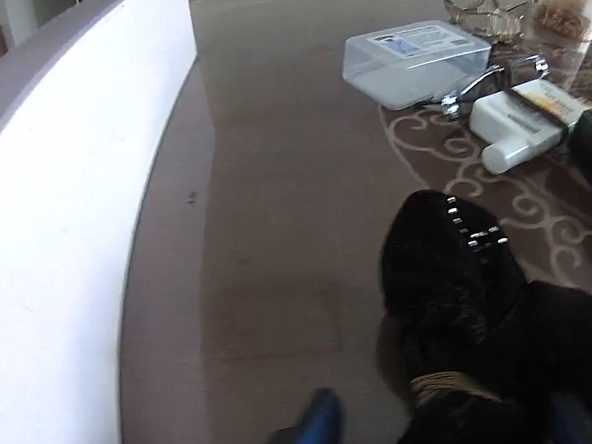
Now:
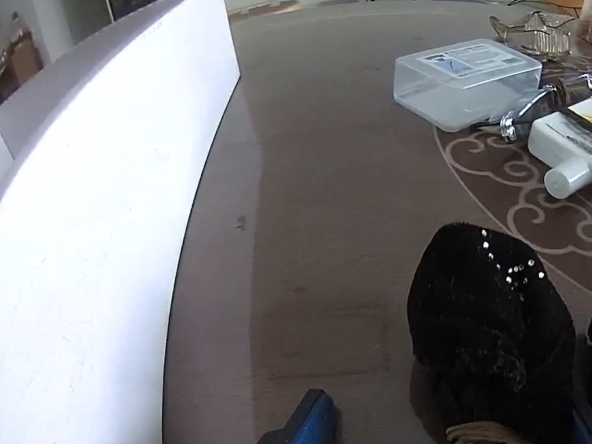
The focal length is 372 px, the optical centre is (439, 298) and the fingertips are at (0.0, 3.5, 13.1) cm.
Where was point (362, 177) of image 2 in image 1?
[307, 154]
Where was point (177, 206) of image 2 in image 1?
[131, 183]
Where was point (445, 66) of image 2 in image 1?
[393, 46]
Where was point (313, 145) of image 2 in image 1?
[262, 123]
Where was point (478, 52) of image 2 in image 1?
[428, 33]
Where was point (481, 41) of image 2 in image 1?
[433, 23]
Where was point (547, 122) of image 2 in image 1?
[490, 101]
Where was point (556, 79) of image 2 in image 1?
[503, 61]
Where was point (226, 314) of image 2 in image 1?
[178, 287]
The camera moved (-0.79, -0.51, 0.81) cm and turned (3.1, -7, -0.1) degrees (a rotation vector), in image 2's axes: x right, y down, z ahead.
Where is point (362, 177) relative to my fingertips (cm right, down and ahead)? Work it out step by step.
Same point in image 1: (307, 154)
Lens distortion: too large to triangulate
Estimated depth ≈ 19.0 cm
Right of the camera ≈ -4.2 cm
Down from the camera ≈ -6.5 cm
Offset = (right, down, depth) - fingertips = (-4.2, -6.5, 19.0) - (0.0, 3.5, 13.1) = (-4.2, -10.0, 5.9) cm
Between the fingers? no
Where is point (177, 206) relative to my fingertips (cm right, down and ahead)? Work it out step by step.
Same point in image 1: (131, 183)
Lens distortion: too large to triangulate
Estimated depth ≈ 15.5 cm
Right of the camera ≈ -13.7 cm
Down from the camera ≈ -4.8 cm
Offset = (right, down, depth) - fingertips = (-13.7, -4.8, 15.5) - (0.0, 3.5, 13.1) = (-13.7, -8.3, 2.4) cm
Between the fingers? no
